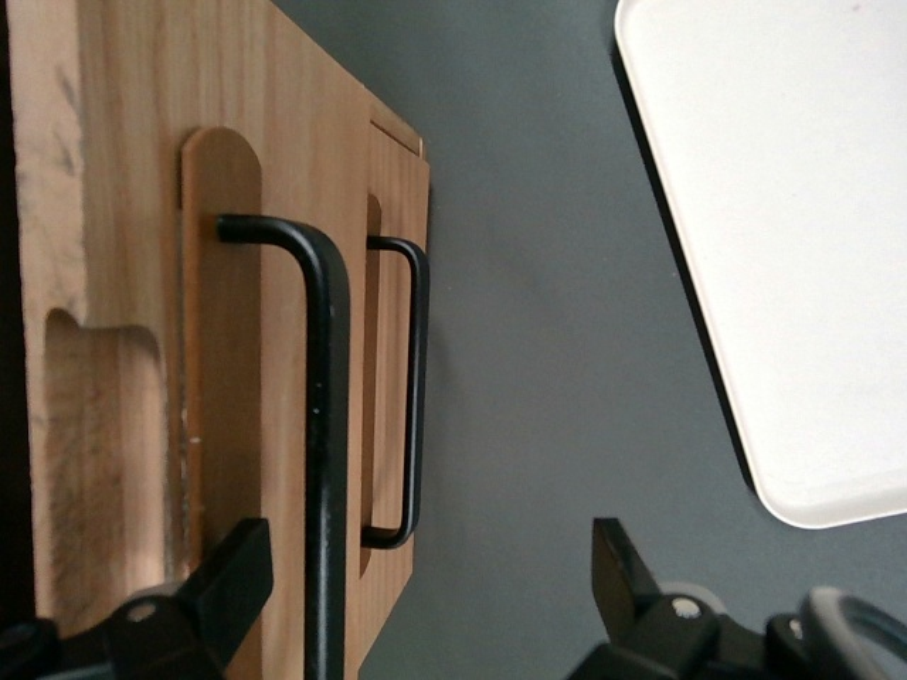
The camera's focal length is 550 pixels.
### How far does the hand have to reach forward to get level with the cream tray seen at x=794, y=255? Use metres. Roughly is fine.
It's 0.21 metres.

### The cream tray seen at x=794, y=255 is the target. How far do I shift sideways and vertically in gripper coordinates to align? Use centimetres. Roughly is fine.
The gripper should go 23 centimetres to the right and 8 centimetres up.

